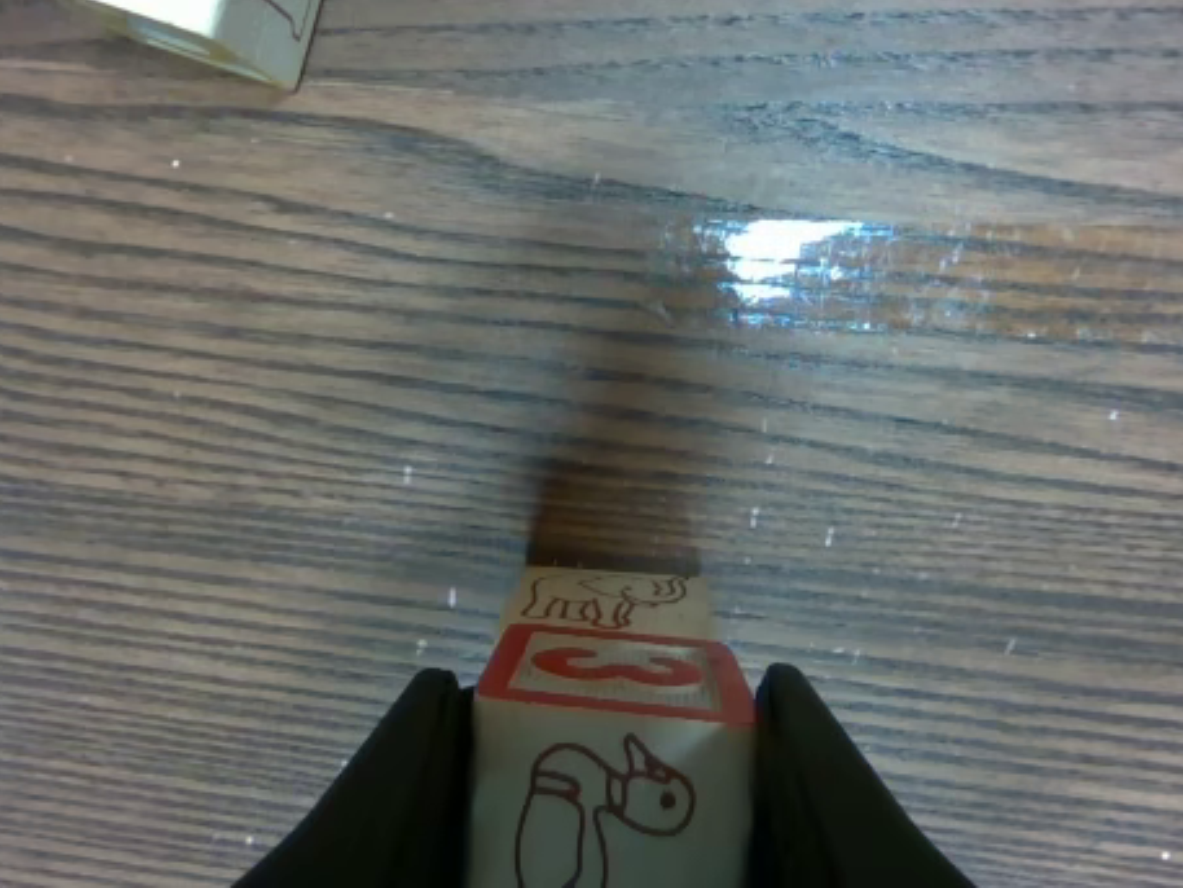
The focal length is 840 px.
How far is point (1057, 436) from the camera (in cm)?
13.6
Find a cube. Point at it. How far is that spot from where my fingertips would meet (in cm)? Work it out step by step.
Where the fingertips would meet: at (576, 721), depth: about 9.5 cm
Cube: at (614, 710), depth: about 8.2 cm
Forward = object depth - fingertip depth = 8.2 - 9.5 = -1.3 cm
Right of the fingertips: about 0.4 cm
Down from the fingertips: about -0.6 cm
Total distance = sqrt(forward^2 + right^2 + down^2) = sqrt((-1.3)^2 + 0.4^2 + (-0.6)^2) = 1.5 cm
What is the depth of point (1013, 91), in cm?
13.0
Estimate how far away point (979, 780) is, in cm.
14.4
